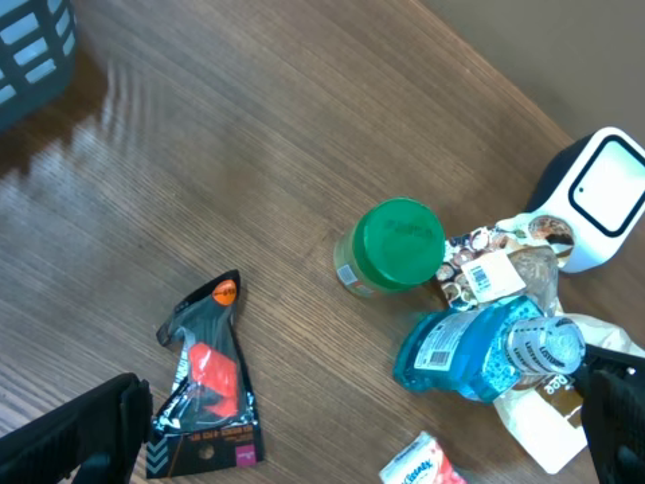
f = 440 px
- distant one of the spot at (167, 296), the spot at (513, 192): The spot at (513, 192).
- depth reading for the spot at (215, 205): 0.372 m.
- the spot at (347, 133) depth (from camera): 0.420 m.
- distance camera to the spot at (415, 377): 0.340 m.
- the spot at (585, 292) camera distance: 0.449 m.
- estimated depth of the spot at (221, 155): 0.384 m.
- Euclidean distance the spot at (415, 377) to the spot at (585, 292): 0.245 m.
